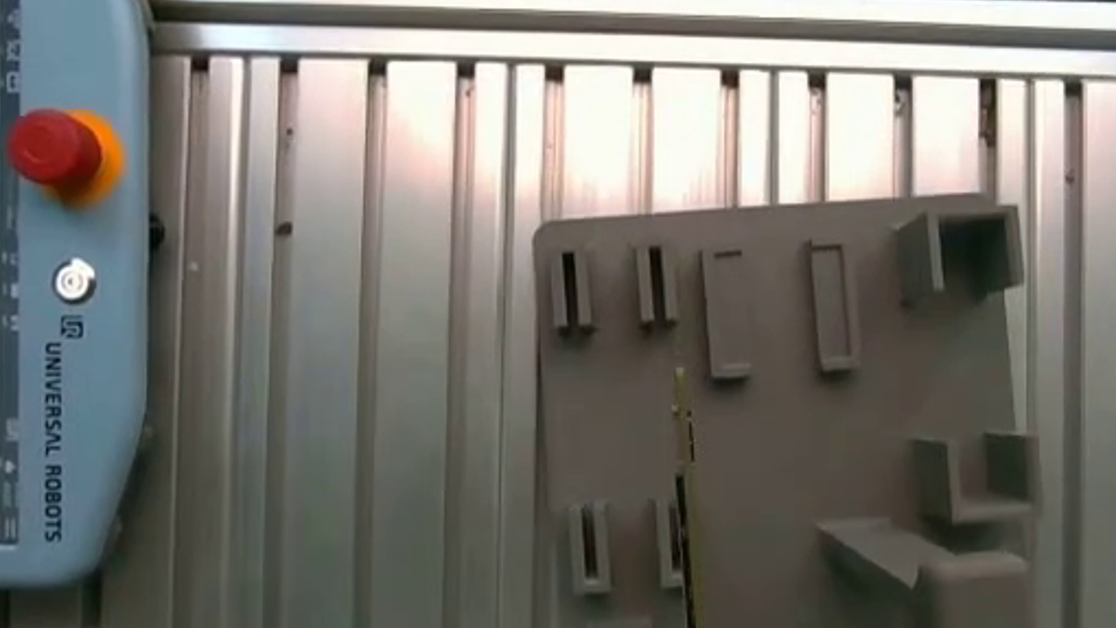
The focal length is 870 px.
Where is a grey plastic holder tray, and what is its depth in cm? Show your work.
Pixel: (837, 335)
Endpoints: (544, 472), (1029, 441)
Size in pixels = √((1029 − 544)² + (472 − 441)²) = 486 px
Real size ≈ 20.3 cm
Depth = focal length × real size ÷ size in pixels = 870 × 20.3 ÷ 486 = 36.3 cm
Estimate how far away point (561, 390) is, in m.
0.380
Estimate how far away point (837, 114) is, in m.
0.393
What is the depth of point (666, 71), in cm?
39.2
